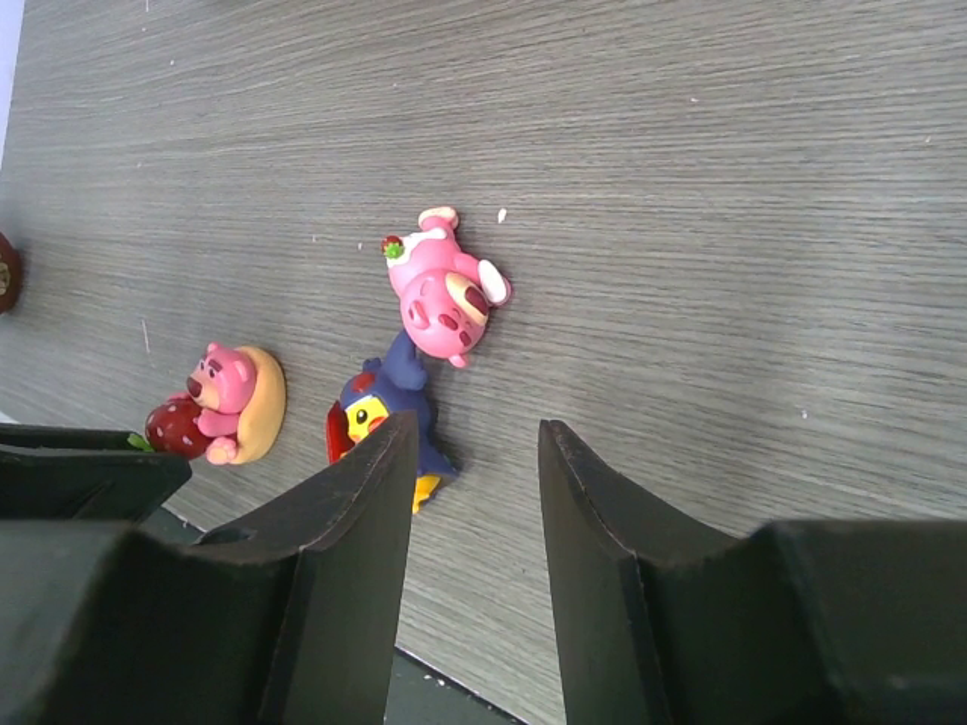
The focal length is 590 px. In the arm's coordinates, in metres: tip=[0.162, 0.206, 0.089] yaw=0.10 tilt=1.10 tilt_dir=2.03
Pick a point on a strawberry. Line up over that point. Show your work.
Strawberry: pixel (179, 429)
Going straight down, the gripper lands at: (601, 432)
Gap right in the image ≈ -0.195 m
Gap up in the image ≈ 0.000 m
Image right, in the arm's axes = (cos(yaw), sin(yaw)) = (cos(0.10), sin(0.10)) = (0.995, 0.100)
Image up, in the arm's axes = (-sin(yaw), cos(yaw)) = (-0.100, 0.995)
Move = gap right × image right + gap up × image up = -0.195 × (0.995, 0.100) + 0.000 × (-0.100, 0.995) = (-0.194, -0.020) m
Goal = tip + move = (0.162, 0.206) + (-0.194, -0.020) = (-0.032, 0.186) m
Length of the move = √((-0.194)² + (-0.020)²) = 0.195 m
Lined up before the move (within 0.02 m)? 0.195 ≥ 0.02, so no
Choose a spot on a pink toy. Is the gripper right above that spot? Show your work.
Pink toy: pixel (446, 296)
Going straight down, the gripper lands at: (601, 432)
Gap right in the image ≈ -0.045 m
Gap up in the image ≈ 0.050 m
Image right, in the arm's axes = (cos(yaw), sin(yaw)) = (cos(0.10), sin(0.10)) = (0.995, 0.100)
Image up, in the arm's axes = (-sin(yaw), cos(yaw)) = (-0.100, 0.995)
Move = gap right × image right + gap up × image up = -0.045 × (0.995, 0.100) + 0.050 × (-0.100, 0.995) = (-0.050, 0.045) m
Goal = tip + move = (0.162, 0.206) + (-0.050, 0.045) = (0.112, 0.251) m
Length of the move = √((-0.050)² + 0.045²) = 0.067 m
Lined up (within 0.02 m)? 0.067 ≥ 0.02, so no
